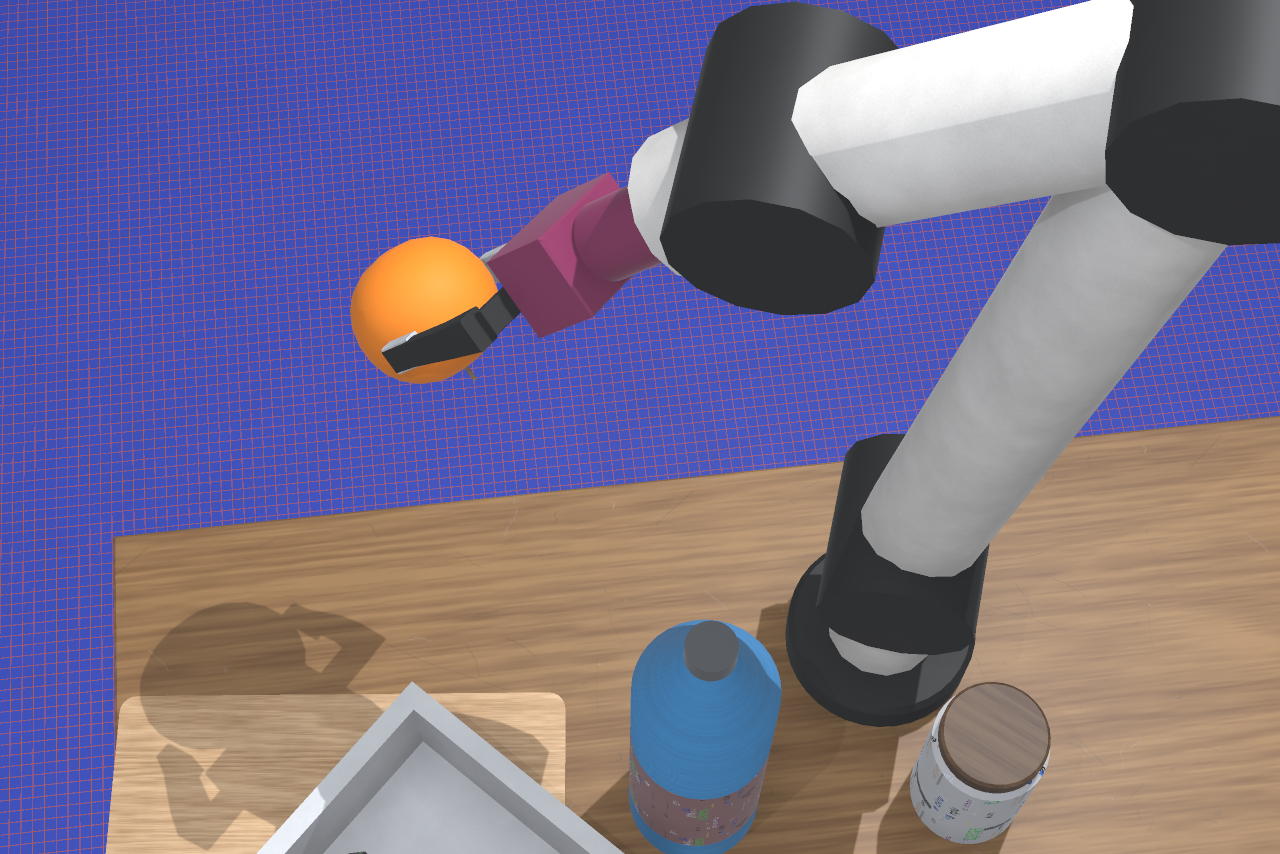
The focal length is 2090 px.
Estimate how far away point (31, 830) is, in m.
2.082
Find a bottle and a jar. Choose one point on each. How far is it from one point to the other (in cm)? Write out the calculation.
Bottle: pixel (700, 736), depth ≈ 118.8 cm
Jar: pixel (980, 762), depth ≈ 130.3 cm
Offset in the image plane ≈ 18.1 cm
Depth offset = 130.3 − 118.8 = 11.5 cm
Total distance = √(offset in the image plane² + depth offset²) = √(18.1² + 11.5²) = 21.4 cm
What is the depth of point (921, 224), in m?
2.389
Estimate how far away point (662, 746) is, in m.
1.204
